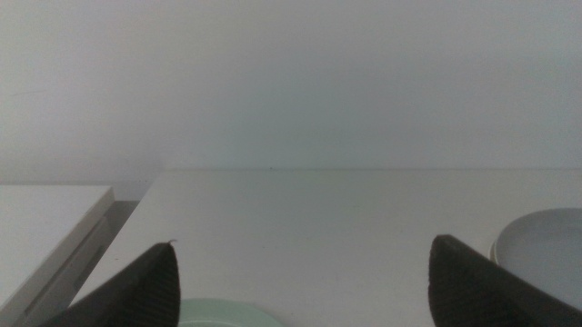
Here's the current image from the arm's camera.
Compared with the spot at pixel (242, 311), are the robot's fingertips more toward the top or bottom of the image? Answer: top
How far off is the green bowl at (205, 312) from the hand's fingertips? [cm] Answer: ~28.2cm
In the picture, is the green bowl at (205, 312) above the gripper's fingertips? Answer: no
